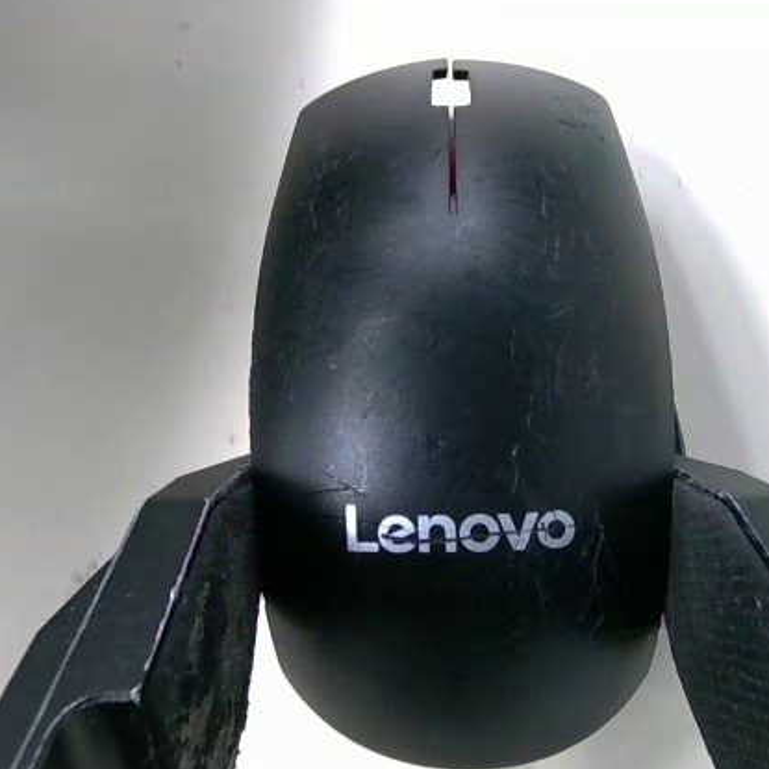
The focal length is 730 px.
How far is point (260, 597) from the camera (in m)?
0.090
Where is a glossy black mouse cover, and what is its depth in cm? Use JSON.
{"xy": [462, 395], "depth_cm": 8.2}
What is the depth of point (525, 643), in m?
0.080
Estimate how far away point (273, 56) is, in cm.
17.7
